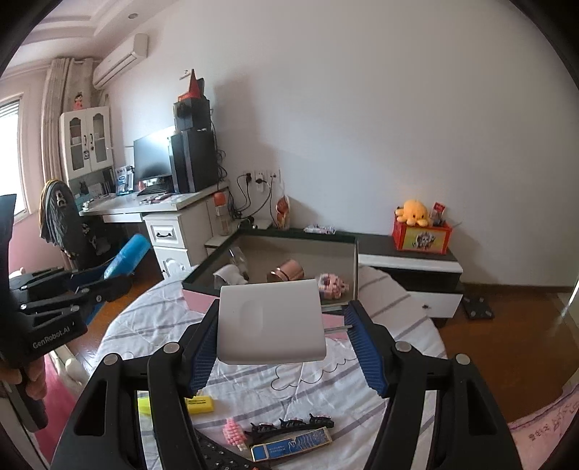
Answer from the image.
1. Which would the camera see as farther away: point (223,151) or point (329,115)?
point (223,151)
2. Depth estimate for point (319,94), please. [cm]
107.2
3. Please tell me the depth of point (463,268) as seen from the camera. [cm]
124.1
4. What's the camera's distance to point (249,353) (cm)?
8.9
5. Looking at this photo, what's the depth of point (442,235) (cm)?
101.6
6. Determine whether point (395,146) is positioned at a distance of less than 60 centimetres from the camera. Return a boolean.
false
